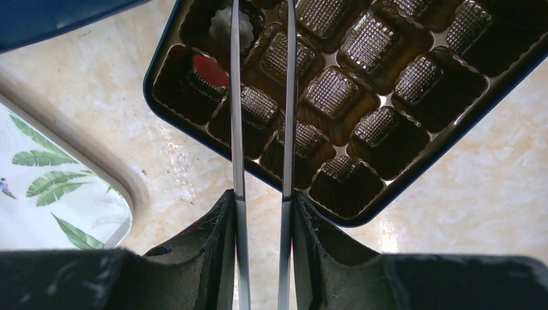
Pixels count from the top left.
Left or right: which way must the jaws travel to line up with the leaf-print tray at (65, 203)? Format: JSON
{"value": "left"}
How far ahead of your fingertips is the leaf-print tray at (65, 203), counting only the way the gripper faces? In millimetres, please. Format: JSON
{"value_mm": 74}
